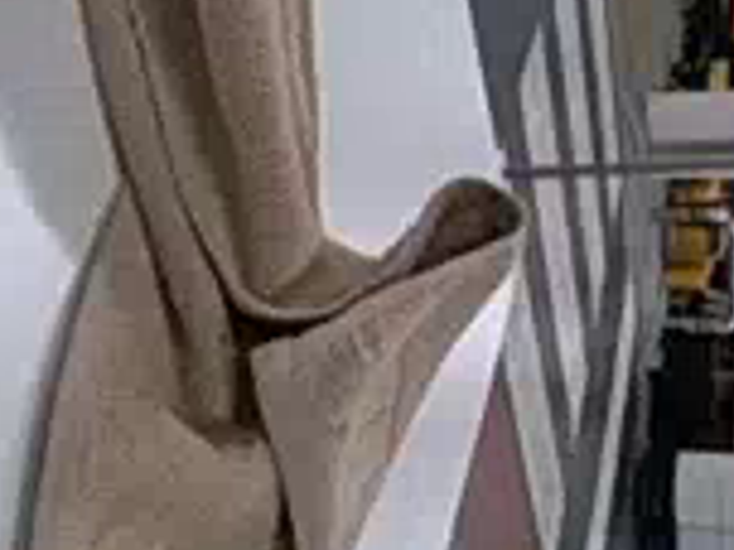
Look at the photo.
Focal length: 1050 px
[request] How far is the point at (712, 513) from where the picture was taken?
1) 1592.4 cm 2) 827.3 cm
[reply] 2
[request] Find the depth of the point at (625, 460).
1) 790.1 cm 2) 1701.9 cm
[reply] 1
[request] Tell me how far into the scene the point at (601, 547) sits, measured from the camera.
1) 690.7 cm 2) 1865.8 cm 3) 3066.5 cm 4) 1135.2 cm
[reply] 1
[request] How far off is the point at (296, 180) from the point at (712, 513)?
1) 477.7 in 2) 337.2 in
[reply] 2
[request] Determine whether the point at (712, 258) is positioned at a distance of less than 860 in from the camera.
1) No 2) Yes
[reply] 2
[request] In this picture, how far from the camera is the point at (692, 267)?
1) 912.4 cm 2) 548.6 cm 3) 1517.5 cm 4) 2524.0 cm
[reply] 1
